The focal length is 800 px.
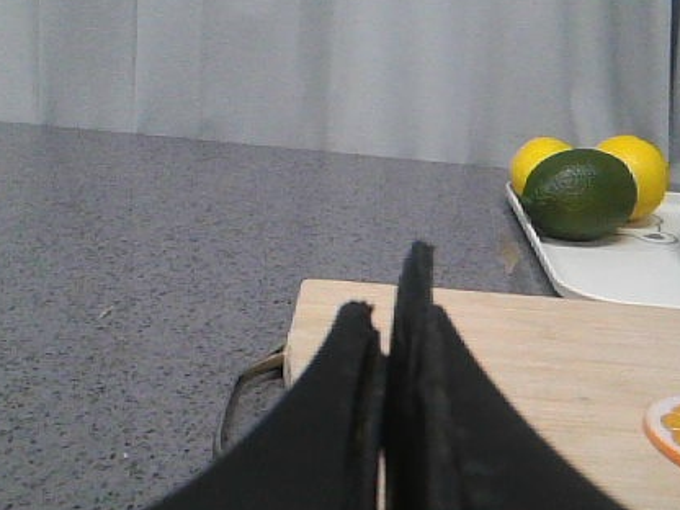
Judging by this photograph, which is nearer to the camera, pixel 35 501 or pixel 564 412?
pixel 35 501

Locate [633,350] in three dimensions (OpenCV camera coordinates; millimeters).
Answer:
(139, 45, 377)

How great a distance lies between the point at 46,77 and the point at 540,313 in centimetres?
54.9

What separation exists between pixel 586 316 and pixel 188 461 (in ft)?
0.70

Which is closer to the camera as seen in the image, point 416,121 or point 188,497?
point 188,497

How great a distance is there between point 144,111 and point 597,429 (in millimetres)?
577

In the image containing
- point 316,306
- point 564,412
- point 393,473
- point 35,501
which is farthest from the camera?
point 316,306

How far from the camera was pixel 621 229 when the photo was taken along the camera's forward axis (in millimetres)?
607

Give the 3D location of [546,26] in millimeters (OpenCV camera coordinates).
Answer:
(196, -216, 736)

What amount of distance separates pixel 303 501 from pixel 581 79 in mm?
749

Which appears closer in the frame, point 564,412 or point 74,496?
point 74,496

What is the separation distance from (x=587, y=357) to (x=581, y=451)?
79mm

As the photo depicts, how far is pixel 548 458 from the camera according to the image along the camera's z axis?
8.0cm

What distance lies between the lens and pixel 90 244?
1.648 ft

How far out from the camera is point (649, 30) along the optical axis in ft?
2.35

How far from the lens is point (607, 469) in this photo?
286 millimetres

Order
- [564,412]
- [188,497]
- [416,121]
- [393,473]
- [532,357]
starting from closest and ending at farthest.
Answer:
[188,497] → [393,473] → [564,412] → [532,357] → [416,121]

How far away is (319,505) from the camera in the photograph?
0.07m

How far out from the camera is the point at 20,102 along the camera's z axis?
2.524 feet

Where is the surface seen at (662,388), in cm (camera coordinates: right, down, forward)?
(13.9, 5.7, 34.5)

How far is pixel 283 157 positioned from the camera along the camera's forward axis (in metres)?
0.75

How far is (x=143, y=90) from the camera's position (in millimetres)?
762

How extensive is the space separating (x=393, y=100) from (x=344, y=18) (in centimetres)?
9.1
